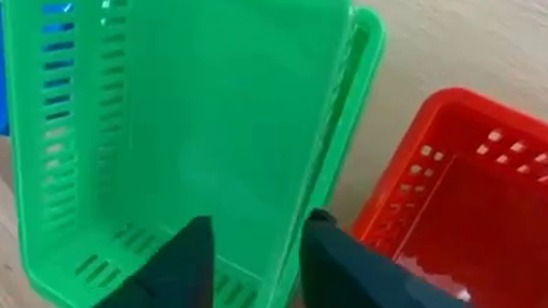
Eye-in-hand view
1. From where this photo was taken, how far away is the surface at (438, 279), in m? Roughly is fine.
0.21 m
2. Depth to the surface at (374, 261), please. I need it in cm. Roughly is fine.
8 cm
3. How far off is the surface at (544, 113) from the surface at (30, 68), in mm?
196 mm
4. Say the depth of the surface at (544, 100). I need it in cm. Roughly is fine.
20 cm
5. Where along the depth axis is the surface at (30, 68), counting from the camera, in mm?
161 mm
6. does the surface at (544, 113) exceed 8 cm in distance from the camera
yep
